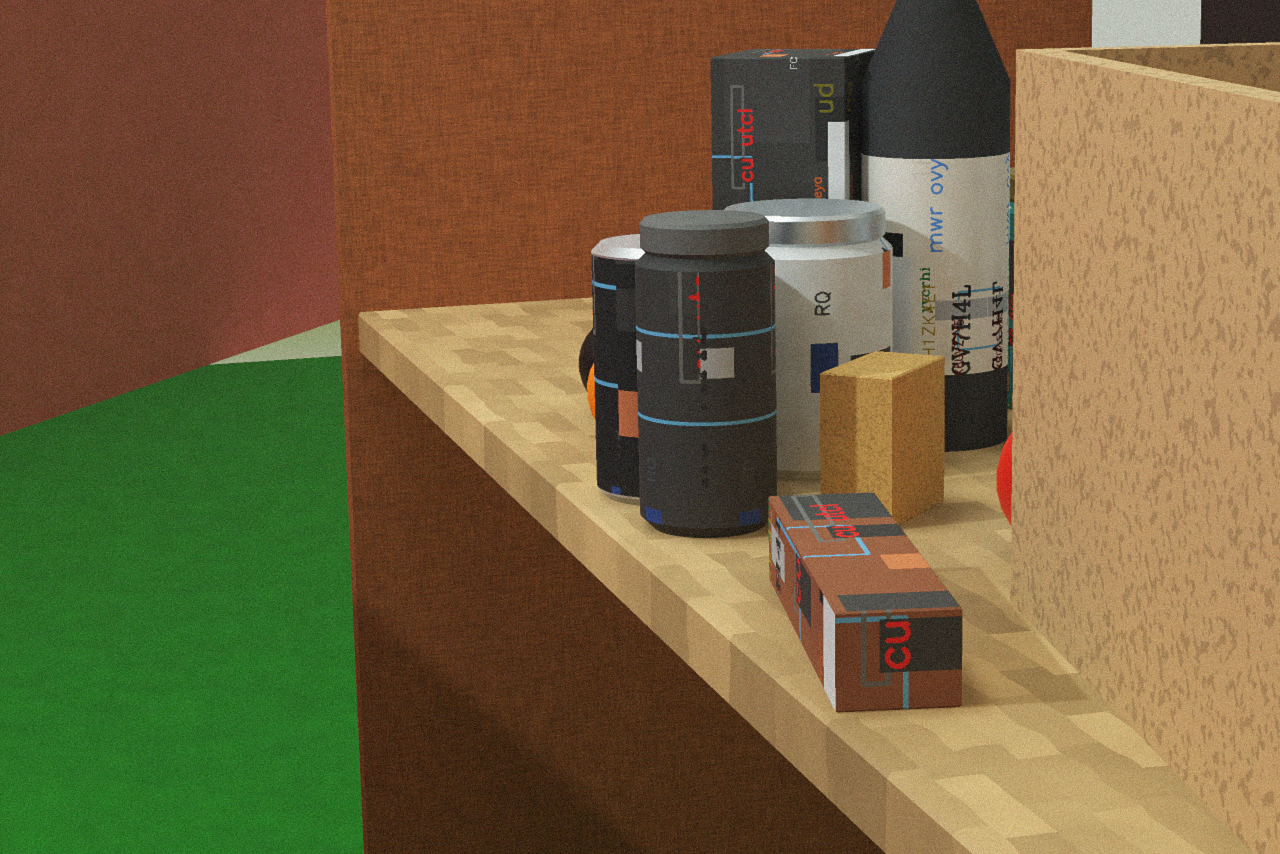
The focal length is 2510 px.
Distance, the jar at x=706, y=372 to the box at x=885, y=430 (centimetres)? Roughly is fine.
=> 9 cm.
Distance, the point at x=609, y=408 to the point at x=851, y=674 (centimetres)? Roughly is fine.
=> 33 cm.
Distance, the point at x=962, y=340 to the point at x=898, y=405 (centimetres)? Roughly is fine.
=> 16 cm.
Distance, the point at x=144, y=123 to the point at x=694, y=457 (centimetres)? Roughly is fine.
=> 439 cm.
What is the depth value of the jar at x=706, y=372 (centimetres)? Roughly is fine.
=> 110 cm.
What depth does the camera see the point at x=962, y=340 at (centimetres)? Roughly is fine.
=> 128 cm.
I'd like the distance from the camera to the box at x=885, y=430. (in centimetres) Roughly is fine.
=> 112 cm.
